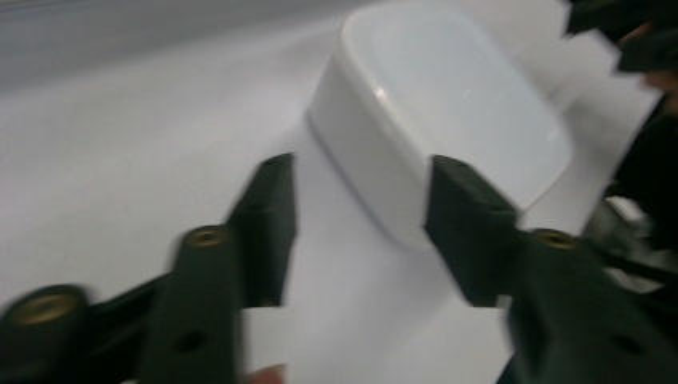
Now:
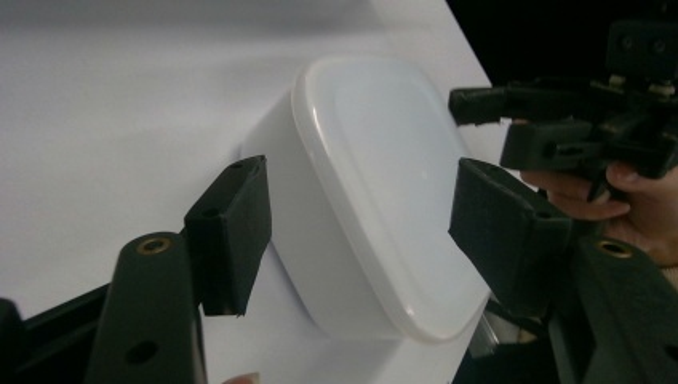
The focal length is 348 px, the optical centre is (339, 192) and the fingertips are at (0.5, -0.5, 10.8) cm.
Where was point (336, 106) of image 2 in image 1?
[375, 50]
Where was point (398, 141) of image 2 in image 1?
[441, 66]
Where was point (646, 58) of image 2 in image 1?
out of view
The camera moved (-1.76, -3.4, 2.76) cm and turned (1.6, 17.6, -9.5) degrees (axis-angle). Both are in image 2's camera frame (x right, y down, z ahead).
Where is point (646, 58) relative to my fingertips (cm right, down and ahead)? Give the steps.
In image 1: out of view, so can't triangulate
Estimated depth ≈ 20.6 cm
Right of the camera ≈ 18.4 cm
Down from the camera ≈ -8.0 cm
Offset = (right, down, depth) - fingertips = (18.4, -8.0, 20.6) - (0.5, -0.5, 10.8) = (17.9, -7.5, 9.8) cm
Between the fingers? no
